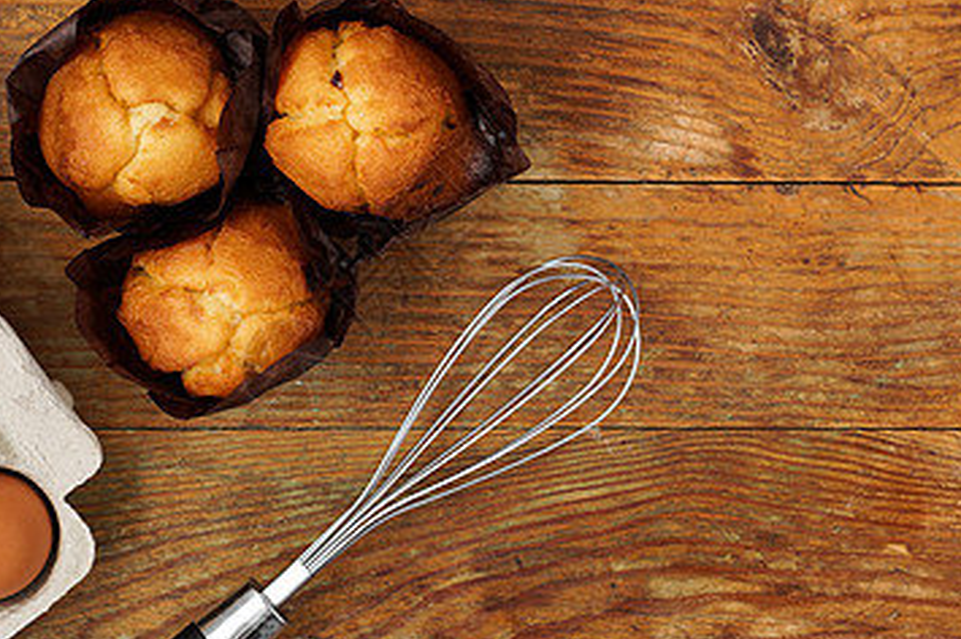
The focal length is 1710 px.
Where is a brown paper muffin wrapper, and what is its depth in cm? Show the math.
Position in the image: (169, 388)
Edges: (77, 318), (355, 291)
Size in the image = √((355 − 77)² + (318 − 291)²) = 279 px
Physical size ≈ 9.0 cm
Distance = focal length × physical size ÷ size in the image = 1710 × 9.0 ÷ 279 = 55.2 cm
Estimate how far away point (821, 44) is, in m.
0.610
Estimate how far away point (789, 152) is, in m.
0.607
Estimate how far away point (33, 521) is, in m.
0.545
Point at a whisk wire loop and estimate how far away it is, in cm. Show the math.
Position in the image: (510, 456)
Edges: (269, 597), (629, 282)
Size in the image = √((629 − 269)² + (597 − 282)²) = 478 px
Physical size ≈ 16.7 cm
Distance = focal length × physical size ÷ size in the image = 1710 × 16.7 ÷ 478 = 59.7 cm
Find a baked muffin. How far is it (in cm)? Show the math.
Position in the image: (369, 123)
Edges: (282, 63), (464, 185)
Size in the image = √((464 − 282)² + (185 − 63)²) = 219 px
Physical size ≈ 6.8 cm
Distance = focal length × physical size ÷ size in the image = 1710 × 6.8 ÷ 219 = 53.1 cm
